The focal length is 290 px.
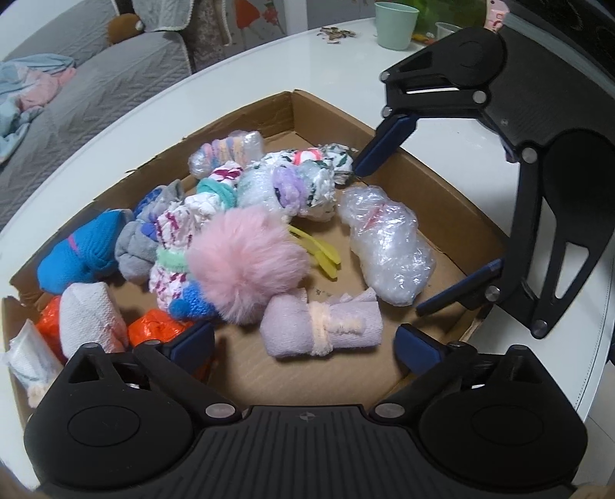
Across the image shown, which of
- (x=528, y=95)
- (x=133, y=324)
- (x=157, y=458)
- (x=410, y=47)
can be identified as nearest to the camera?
(x=157, y=458)

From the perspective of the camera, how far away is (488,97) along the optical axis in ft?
0.319

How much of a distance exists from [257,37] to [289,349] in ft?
5.070

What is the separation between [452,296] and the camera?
0.411 feet

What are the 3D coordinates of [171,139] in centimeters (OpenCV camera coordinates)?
(-14.7, -13.1, 26.3)

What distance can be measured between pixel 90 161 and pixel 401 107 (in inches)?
13.68

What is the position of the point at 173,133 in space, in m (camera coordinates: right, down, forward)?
(-0.149, -0.141, 0.268)

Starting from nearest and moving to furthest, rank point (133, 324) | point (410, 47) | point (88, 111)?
1. point (133, 324)
2. point (410, 47)
3. point (88, 111)

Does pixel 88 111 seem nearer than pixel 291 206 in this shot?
No

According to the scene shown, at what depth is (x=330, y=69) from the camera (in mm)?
321

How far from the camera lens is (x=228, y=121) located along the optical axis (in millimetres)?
205

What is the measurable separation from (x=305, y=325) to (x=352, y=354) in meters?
0.036

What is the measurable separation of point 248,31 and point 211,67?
1094 millimetres

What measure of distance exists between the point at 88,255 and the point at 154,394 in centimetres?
13.8

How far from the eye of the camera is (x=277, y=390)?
5.73 inches

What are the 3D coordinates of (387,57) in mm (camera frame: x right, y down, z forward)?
(119, -311, 344)

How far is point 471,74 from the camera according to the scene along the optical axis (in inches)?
3.99

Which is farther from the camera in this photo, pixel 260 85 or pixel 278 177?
pixel 260 85

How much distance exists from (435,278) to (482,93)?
11.6 centimetres

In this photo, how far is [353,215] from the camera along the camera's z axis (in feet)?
0.545

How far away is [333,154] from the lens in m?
0.191

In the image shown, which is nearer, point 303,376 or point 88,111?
point 303,376

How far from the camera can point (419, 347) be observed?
110 millimetres
